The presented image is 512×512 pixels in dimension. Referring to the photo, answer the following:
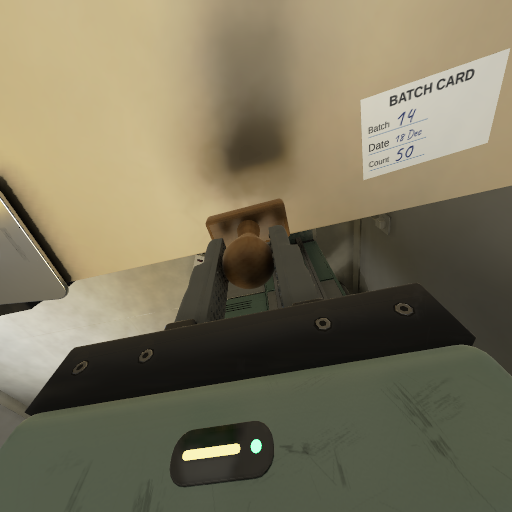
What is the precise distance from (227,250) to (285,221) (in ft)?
0.201

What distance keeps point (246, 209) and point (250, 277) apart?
6.7 cm

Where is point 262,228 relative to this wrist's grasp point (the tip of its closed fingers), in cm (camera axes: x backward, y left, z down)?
(-1.7, -1.0, -1.3)

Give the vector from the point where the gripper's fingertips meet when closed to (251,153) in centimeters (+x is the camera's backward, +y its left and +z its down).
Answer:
(-7.3, 0.0, -9.8)

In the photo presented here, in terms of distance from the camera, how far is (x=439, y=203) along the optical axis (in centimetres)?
62.2

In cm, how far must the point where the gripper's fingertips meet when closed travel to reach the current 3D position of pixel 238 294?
74.8

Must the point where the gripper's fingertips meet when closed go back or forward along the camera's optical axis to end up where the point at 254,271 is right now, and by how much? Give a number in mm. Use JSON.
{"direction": "back", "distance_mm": 34}

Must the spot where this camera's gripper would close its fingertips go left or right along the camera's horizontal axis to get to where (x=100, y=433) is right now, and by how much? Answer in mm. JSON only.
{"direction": "left", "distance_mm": 28}

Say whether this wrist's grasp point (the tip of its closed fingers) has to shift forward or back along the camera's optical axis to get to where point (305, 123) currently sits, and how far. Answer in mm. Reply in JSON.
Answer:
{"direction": "forward", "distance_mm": 61}

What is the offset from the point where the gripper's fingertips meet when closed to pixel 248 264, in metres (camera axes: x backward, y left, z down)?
(0.035, -0.001, 0.012)

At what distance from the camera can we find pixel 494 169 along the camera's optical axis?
24.3 cm

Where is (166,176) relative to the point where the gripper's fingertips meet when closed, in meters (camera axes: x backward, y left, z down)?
(-0.083, 0.091, -0.077)

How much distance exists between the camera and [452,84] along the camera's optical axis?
20.1 centimetres

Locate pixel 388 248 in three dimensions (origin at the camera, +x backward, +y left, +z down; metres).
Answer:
(-0.953, -0.576, -0.033)

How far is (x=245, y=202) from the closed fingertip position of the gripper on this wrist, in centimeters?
11.4

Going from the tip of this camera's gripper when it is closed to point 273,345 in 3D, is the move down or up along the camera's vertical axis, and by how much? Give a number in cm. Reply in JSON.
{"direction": "down", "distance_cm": 3.1}

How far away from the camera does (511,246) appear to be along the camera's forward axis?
1.501 ft

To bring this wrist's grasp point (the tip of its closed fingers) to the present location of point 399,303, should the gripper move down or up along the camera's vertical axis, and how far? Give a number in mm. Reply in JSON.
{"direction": "down", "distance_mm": 20}

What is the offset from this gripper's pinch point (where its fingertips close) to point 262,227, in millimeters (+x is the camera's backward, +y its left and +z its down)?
(-16, -10, -14)
